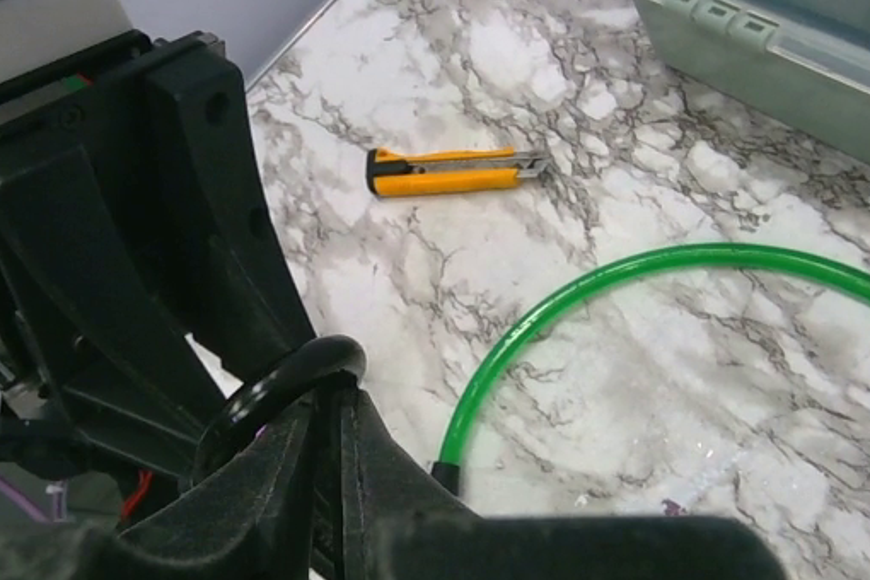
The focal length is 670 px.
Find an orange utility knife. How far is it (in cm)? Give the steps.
Position in the image: (451, 169)
Edges: (455, 151), (455, 194)
Span in the image = 194 - 151 = 43 px
Real span ~ 3.1 cm
Depth = focal length * real span / span in the image = 670 * 3.1 / 43 = 48.3 cm
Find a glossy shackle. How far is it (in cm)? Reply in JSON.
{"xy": [272, 388], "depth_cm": 12.7}
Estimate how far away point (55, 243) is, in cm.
13.9
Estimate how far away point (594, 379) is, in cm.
39.8
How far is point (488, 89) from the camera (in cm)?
50.8
